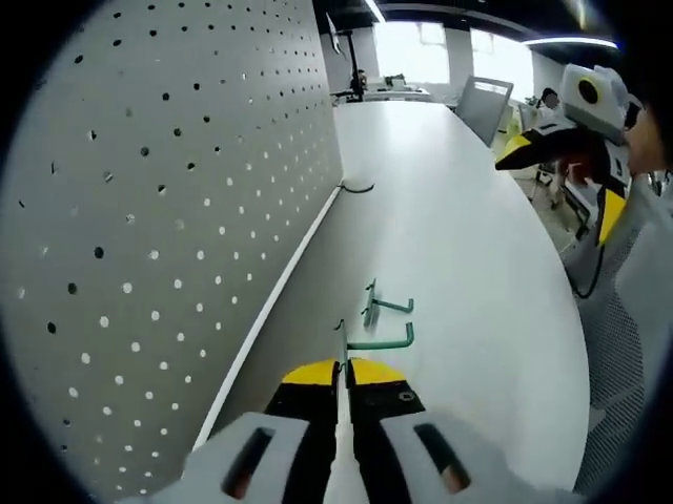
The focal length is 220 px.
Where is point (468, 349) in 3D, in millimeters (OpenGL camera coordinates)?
(109, -78, -154)

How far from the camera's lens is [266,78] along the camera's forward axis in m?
0.147

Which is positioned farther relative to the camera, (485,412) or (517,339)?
(517,339)

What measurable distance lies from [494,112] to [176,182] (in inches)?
41.46

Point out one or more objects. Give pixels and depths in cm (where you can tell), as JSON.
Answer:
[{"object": "white pegboard", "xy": [158, 210], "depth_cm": 9.2}, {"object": "black cable", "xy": [358, 191]}, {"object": "white table", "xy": [473, 273], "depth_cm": 20.7}, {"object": "green hook", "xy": [382, 344]}]

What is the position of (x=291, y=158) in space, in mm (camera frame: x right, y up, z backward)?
(-51, 106, -219)

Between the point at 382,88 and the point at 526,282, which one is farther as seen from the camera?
the point at 382,88

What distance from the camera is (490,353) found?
0.476ft

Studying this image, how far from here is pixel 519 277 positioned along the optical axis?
7.46 inches

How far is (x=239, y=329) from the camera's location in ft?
0.564

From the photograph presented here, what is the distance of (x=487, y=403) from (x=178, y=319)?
0.231 meters

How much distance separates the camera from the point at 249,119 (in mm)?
146

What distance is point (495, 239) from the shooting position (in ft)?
0.773

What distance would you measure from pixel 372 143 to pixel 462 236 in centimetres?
41.7

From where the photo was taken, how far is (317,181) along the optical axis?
28.6 cm

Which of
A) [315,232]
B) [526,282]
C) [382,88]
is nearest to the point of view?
[526,282]

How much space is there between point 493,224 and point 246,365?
34.5 cm

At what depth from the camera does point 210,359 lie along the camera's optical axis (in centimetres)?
13.9
